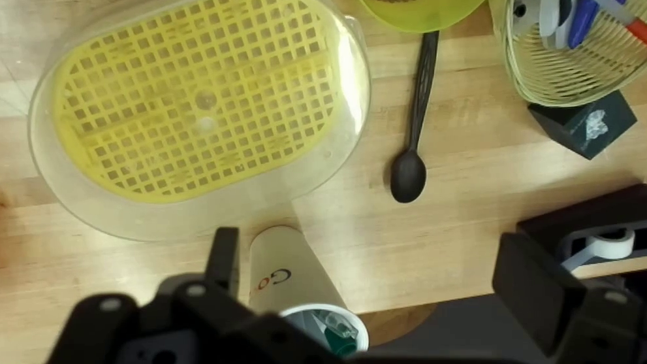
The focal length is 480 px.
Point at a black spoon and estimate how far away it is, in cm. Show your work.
Pixel: (412, 139)
Edges: (405, 202), (419, 49)
Apparent size = sqrt((419 - 405)**2 + (202 - 49)**2) = 154 px
Physical size ~ 13.6 cm
Distance from the camera = focal length * physical size / apparent size = 480 * 13.6 / 154 = 42.4 cm
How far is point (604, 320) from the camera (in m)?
0.101
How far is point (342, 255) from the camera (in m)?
0.483
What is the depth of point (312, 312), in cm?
36.2
